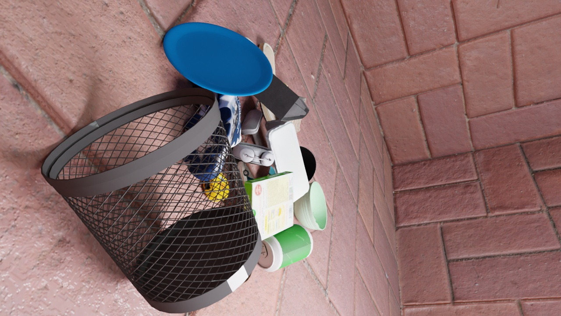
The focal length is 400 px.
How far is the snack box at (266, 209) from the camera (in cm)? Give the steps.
Edges: (267, 175), (267, 237)
True size across the line of sight ≈ 13.9 cm
Apparent size = 237 - 175 = 62 px
Distance = focal length * true size / apparent size = 400 * 13.9 / 62 = 89.7 cm
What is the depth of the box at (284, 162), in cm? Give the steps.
Edges: (278, 126), (298, 199)
True size across the line of sight ≈ 20.1 cm
Apparent size = sqrt((298 - 278)^2 + (199 - 126)^2) = 76 px
Distance = focal length * true size / apparent size = 400 * 20.1 / 76 = 105.8 cm
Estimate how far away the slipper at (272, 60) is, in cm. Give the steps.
Edges: (266, 43), (269, 121)
True size across the line of sight ≈ 23.3 cm
Apparent size = sqrt((269 - 266)^2 + (121 - 43)^2) = 78 px
Distance = focal length * true size / apparent size = 400 * 23.3 / 78 = 119.5 cm
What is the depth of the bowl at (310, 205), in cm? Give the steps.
Edges: (314, 181), (314, 230)
True size across the line of sight ≈ 15.1 cm
Apparent size = 230 - 181 = 49 px
Distance = focal length * true size / apparent size = 400 * 15.1 / 49 = 123.3 cm
